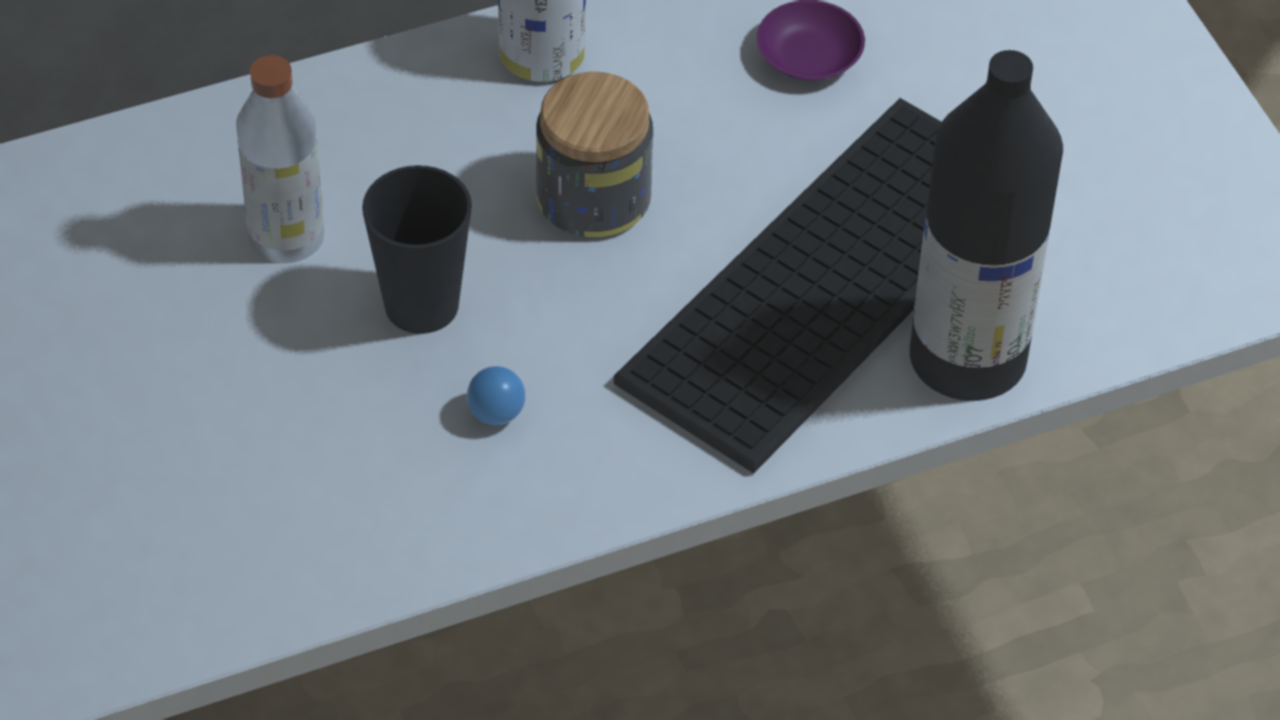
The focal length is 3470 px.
From where this photo was taken, how far away is the bottle near (x=279, y=166) (m)? Number only.
2.53
How do the cup near (x=418, y=244) and pixel (x=1094, y=631) compare, which is closer to the camera?
cup near (x=418, y=244)
Is it the bowl near (x=810, y=39) or pixel (x=982, y=455) that's farther from the camera?
pixel (x=982, y=455)
Give me the range from the camera to pixel (x=1097, y=181). [m] Number only.
2.68
depth check: pixel (x=189, y=564) beyond pixel (x=15, y=38)? (yes/no)
no
What's the camera's distance to pixel (x=370, y=631) (m)? Number only.
2.42
Estimate depth: pixel (x=839, y=93). [m] Number only.
2.74
